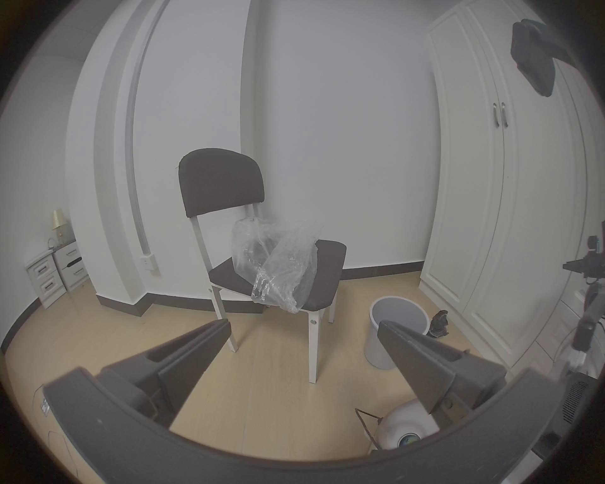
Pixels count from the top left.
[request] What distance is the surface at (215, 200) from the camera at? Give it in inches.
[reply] about 18.0 in
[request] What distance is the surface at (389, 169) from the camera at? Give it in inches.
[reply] about 35.3 in
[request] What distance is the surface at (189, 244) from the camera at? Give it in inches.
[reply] about 27.7 in
